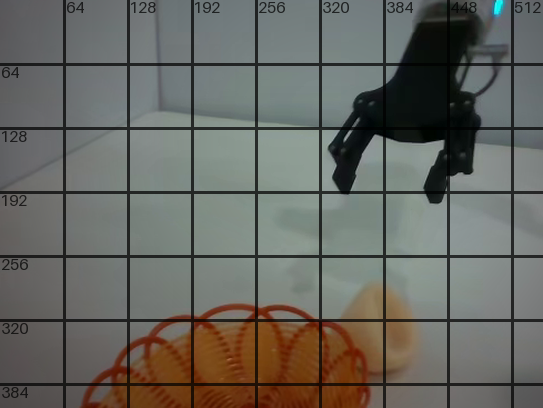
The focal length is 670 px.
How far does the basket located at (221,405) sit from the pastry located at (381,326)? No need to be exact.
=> 11 cm
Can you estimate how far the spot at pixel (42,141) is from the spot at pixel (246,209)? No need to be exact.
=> 23 cm
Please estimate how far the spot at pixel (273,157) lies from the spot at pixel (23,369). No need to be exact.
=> 44 cm
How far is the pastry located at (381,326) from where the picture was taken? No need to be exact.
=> 42 cm
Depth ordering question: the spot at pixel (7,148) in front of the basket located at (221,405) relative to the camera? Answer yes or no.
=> No
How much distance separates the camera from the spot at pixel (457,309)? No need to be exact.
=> 50 cm
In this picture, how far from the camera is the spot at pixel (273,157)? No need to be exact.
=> 80 cm
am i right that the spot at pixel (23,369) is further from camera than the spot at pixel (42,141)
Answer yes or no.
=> No
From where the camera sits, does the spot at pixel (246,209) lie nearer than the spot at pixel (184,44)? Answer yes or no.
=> Yes
